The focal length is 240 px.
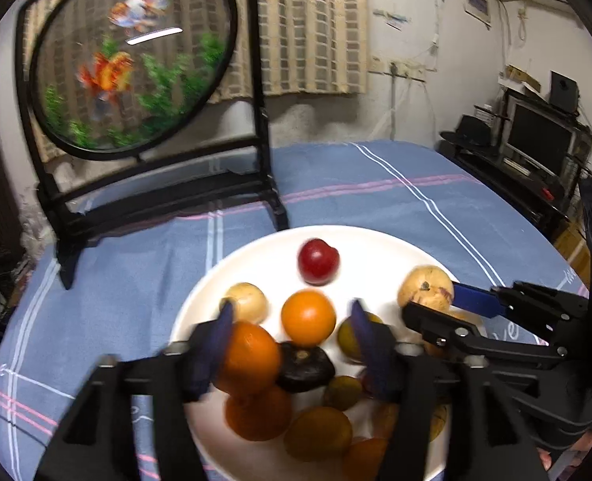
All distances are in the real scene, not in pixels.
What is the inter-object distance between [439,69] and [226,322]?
4.540ft

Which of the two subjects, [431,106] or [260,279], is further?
[431,106]

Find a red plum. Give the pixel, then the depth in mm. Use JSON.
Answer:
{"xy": [318, 262], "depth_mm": 217}

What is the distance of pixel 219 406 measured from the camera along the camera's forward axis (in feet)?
0.453

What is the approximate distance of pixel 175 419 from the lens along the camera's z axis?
4.4cm

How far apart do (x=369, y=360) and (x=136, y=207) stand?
344mm

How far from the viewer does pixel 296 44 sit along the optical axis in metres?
0.662

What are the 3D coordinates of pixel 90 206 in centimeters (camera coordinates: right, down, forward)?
(-42.8, -7.1, 36.9)

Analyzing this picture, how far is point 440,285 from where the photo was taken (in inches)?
5.38

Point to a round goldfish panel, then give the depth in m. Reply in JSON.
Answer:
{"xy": [129, 68], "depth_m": 0.182}

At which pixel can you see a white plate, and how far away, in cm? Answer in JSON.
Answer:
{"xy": [267, 265], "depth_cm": 23.6}

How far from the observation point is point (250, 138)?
298 mm

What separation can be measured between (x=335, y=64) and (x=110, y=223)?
0.842 m

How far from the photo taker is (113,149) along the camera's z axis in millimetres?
233

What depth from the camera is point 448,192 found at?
0.353 meters

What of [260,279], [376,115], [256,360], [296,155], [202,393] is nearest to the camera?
[202,393]

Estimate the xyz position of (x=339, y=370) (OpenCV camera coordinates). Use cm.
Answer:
(3.4, 10.1, 16.7)

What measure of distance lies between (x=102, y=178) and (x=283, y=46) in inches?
29.57

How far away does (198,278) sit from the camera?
250 mm

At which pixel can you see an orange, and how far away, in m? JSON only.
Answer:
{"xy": [308, 317], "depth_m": 0.143}

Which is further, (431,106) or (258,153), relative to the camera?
(431,106)
